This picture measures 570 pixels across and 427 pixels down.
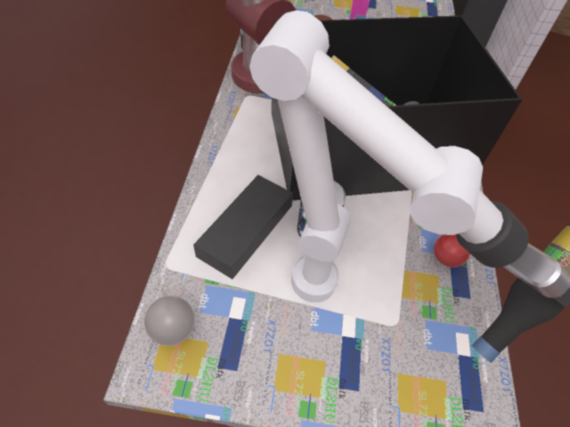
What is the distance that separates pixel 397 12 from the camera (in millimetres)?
1305

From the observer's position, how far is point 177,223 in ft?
2.674

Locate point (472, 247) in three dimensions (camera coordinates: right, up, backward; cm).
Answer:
(19.6, -3.6, -46.1)

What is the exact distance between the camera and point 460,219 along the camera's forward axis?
16.11 inches

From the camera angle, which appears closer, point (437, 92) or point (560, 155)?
point (437, 92)

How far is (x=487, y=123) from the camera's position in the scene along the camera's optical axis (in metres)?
0.768

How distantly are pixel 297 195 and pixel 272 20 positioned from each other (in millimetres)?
372

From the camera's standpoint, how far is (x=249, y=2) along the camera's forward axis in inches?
35.35

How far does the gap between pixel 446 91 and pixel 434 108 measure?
282 mm

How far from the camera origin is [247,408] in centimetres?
63.2

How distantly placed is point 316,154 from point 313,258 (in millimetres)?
191

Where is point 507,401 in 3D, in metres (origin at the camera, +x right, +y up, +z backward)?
(0.330, -0.280, -0.658)

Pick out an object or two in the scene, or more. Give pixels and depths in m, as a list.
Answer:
- ball [169,320]: 0.631 m
- box [243,226]: 0.768 m
- bottle [524,306]: 0.536 m

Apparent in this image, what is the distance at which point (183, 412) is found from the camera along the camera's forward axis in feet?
2.050

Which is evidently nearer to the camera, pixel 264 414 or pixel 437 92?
pixel 264 414

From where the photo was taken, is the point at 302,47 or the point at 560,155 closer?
the point at 302,47

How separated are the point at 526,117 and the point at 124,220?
2.041 meters

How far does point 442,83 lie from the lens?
97.9 centimetres
